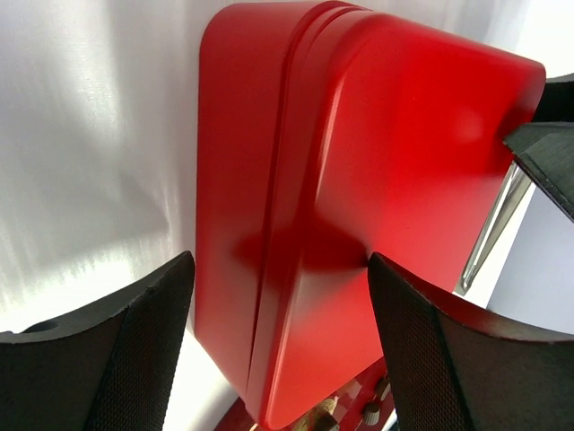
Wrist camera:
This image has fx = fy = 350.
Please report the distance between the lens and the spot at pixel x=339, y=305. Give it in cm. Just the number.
14.8
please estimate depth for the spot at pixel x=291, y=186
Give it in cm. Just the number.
11.0
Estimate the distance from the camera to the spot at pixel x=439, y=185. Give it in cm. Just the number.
15.8
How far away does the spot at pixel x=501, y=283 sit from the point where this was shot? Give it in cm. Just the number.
79.2
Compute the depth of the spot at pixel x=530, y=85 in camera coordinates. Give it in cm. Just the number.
17.8
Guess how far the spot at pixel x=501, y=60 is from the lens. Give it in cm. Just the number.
14.8
